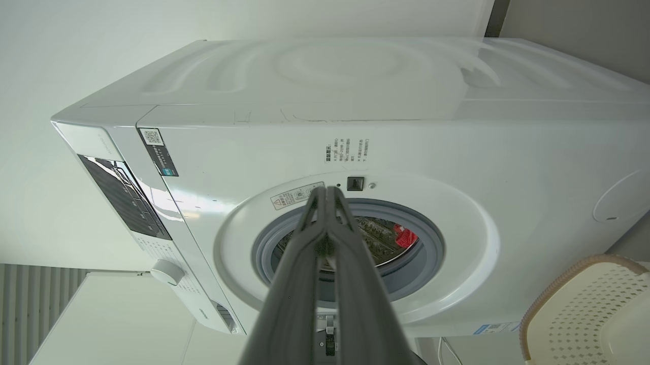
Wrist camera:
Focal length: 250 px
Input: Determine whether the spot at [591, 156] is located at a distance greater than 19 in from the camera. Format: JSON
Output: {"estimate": false}
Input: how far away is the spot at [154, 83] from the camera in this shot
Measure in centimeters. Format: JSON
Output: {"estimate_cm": 36.0}
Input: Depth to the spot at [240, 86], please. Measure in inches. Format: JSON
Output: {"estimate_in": 13.7}
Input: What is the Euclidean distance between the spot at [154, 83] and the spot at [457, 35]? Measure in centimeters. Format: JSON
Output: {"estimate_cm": 81.3}
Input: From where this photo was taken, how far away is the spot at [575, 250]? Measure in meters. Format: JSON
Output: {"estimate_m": 0.406}
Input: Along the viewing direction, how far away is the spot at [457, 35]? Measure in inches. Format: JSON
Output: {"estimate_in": 29.1}
